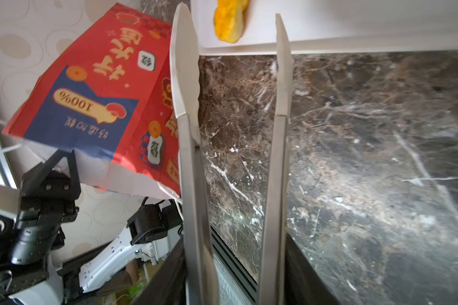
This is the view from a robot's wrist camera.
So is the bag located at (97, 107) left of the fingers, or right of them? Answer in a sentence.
Relative to the end effector, the bag located at (97, 107) falls on the left.

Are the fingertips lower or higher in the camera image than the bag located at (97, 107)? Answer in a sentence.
In the camera image, the fingertips appear lower than the bag located at (97, 107).

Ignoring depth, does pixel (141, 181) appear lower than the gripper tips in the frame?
No.

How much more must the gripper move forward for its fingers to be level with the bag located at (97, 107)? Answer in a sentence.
The approach-axis offset between the TCP and the bag located at (97, 107) is 7.0in.

